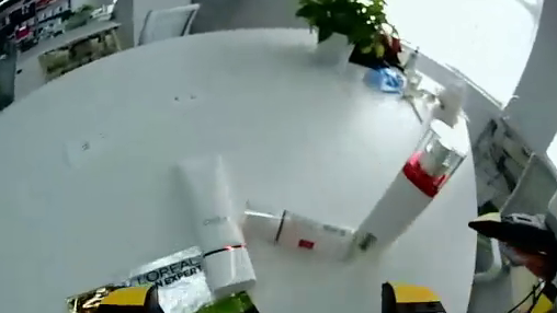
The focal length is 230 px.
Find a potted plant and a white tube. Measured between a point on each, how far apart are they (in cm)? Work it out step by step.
Potted plant: pixel (351, 23), depth ≈ 58.5 cm
White tube: pixel (229, 269), depth ≈ 18.5 cm
Offset in the image plane ≈ 69.0 cm
Depth offset = 58.5 − 18.5 = 40.0 cm
Straight-line distance = √(offset in the image plane² + depth offset²) = √(69.0² + 40.0²) = 79.8 cm
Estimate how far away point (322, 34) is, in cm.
63.1
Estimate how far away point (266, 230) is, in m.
0.234
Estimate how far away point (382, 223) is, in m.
0.196
